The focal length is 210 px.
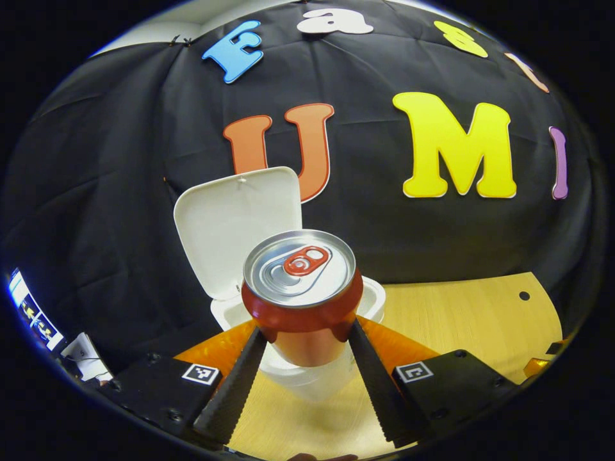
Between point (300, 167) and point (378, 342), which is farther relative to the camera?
point (300, 167)

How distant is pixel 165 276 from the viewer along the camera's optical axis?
0.588 m

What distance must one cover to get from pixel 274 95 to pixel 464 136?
0.477m

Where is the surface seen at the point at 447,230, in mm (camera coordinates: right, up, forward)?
(349, 4, 426)

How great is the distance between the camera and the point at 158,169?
1.760 feet

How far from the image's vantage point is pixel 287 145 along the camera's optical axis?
1.492 feet

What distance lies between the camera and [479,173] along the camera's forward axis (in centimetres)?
33.5

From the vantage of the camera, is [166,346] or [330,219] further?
[166,346]

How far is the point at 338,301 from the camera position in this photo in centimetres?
8.7

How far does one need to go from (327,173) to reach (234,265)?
31.4cm

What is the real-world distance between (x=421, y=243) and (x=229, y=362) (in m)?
0.513

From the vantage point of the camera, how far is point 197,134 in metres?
0.496

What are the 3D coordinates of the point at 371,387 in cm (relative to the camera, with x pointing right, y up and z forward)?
(3.1, -8.8, 6.9)

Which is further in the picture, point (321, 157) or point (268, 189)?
point (321, 157)

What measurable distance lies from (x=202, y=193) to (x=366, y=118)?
38.7cm

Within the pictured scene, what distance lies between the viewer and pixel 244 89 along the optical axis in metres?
0.426

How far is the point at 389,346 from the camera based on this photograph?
8.9 cm

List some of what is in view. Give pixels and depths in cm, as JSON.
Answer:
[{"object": "open white plastic bin", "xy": [373, 306], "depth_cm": 21.7}, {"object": "red aluminium pop can", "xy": [302, 294], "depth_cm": 8.4}]
